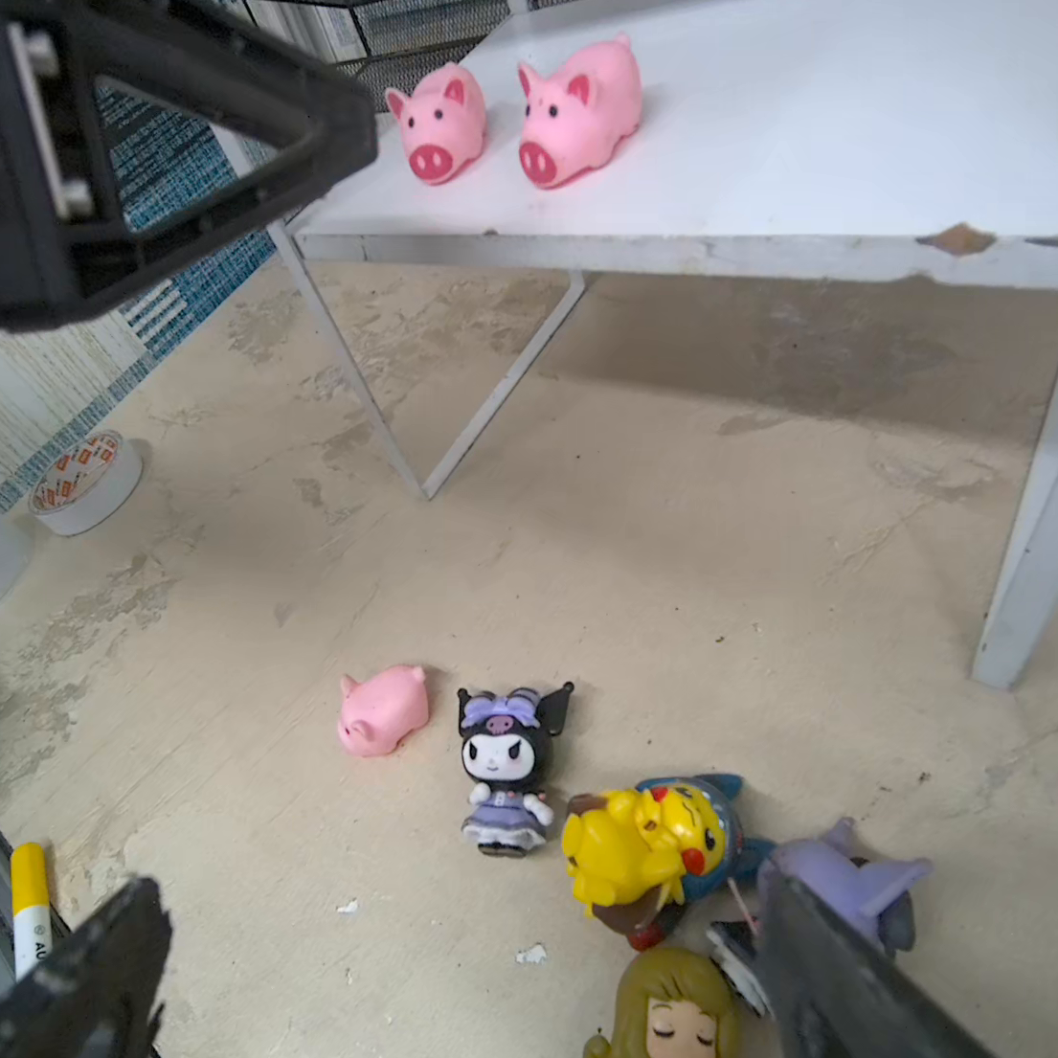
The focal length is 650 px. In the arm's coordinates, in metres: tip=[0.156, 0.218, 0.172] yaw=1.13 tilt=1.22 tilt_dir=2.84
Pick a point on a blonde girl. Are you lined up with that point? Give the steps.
Blonde girl: at (669, 1044)
Spot straight below the gripper: (614, 1046)
Offset right in the image ≈ 0.016 m
Offset up in the image ≈ 0.000 m
Image right, in the arm's axes = (cos(yaw), sin(yaw)) = (cos(1.13), sin(1.13)) = (0.427, 0.904)
Image up, in the arm's axes = (-sin(yaw), cos(yaw)) = (-0.904, 0.427)
Move = offset right · image right + offset up · image up = 0.016 · (0.427, 0.904) + 0.000 · (-0.904, 0.427) = (0.007, 0.014) m
New position = tip + move = (0.156, 0.218) + (0.007, 0.014) = (0.163, 0.232) m
Distance to move = √(0.007² + 0.014²) = 0.016 m
Lined up (within 0.02 m)? 0.016 < 0.02, so yes
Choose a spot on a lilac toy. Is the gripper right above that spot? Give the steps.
Lilac toy: at (849, 869)
Spot straight below the gripper: (614, 1046)
Offset right in the image ≈ 0.076 m
Offset up in the image ≈ 0.036 m
Image right, in the arm's axes = (cos(yaw), sin(yaw)) = (cos(1.13), sin(1.13)) = (0.427, 0.904)
Image up, in the arm's axes = (-sin(yaw), cos(yaw)) = (-0.904, 0.427)
Move = offset right · image right + offset up · image up = 0.076 · (0.427, 0.904) + 0.036 · (-0.904, 0.427) = (0.000, 0.084) m
New position = tip + move = (0.156, 0.218) + (0.000, 0.084) = (0.156, 0.302) m
Distance to move = √(0.000² + 0.084²) = 0.084 m
Lined up (within 0.02 m)? 0.084 ≥ 0.02, so no
